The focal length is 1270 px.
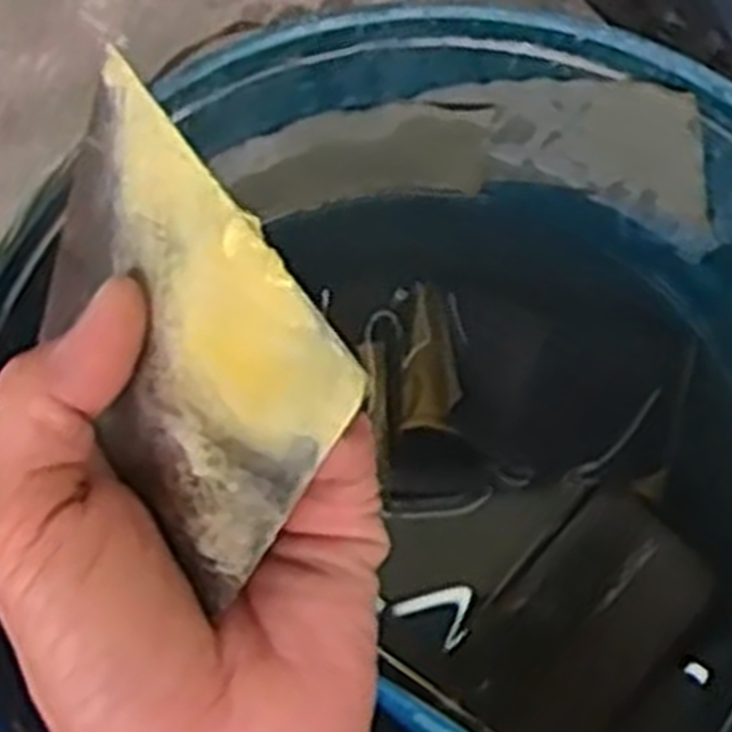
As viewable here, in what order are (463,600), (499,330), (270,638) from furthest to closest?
(499,330), (463,600), (270,638)

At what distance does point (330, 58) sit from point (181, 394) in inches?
7.16

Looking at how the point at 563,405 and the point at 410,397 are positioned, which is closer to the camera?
the point at 410,397

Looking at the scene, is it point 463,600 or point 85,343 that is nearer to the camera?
point 85,343

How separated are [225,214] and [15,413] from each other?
0.218 ft

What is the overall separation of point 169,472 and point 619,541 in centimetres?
24.8

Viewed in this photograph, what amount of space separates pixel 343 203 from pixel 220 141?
9.3 centimetres

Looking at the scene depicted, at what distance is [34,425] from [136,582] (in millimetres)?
42

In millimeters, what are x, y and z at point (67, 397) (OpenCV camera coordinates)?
(-67, 7, 285)

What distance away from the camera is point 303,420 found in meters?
0.251

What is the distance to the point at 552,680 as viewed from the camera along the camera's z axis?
1.573 ft

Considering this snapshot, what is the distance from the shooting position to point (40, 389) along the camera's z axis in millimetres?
282

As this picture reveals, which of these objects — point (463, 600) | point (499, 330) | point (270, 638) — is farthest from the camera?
point (499, 330)

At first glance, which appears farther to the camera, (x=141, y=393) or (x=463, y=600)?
(x=463, y=600)

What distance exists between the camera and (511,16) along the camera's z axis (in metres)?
0.422

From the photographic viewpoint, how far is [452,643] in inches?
18.82

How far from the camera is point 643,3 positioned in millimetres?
579

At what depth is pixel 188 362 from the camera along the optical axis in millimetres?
285

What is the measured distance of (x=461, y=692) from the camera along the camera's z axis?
1.560ft

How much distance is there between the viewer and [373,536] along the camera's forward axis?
1.005 ft

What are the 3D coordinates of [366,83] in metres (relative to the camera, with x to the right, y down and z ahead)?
(0.000, -0.100, 0.450)

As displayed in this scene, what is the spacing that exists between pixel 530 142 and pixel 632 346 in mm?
137

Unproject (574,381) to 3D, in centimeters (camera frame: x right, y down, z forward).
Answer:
(9.6, 0.7, 59.3)
